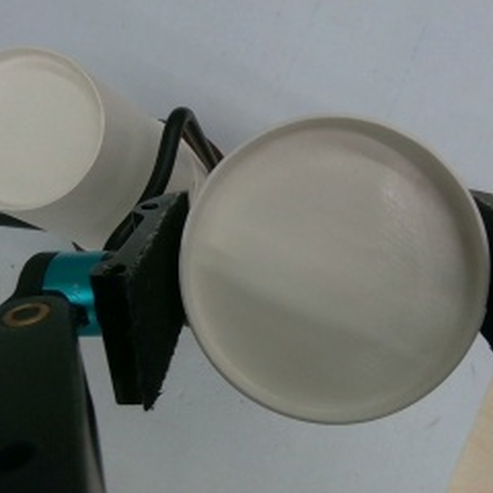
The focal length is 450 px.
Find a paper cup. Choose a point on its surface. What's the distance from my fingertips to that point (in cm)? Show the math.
Where the fingertips would meet: at (322, 280), depth ≈ 11.2 cm
Paper cup: at (46, 144), depth ≈ 14.0 cm
Ahead = object depth − fingertip depth = 14.0 − 11.2 = 2.8 cm
Right of the fingertips ≈ -8.5 cm
Down from the fingertips ≈ -4.1 cm
Straight-line distance = √(ahead² + right² + down²) = √(2.8² + (-8.5)² + (-4.1)²) = 9.8 cm
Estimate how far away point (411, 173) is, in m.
0.093
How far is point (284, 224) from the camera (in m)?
0.093
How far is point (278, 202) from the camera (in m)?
0.093
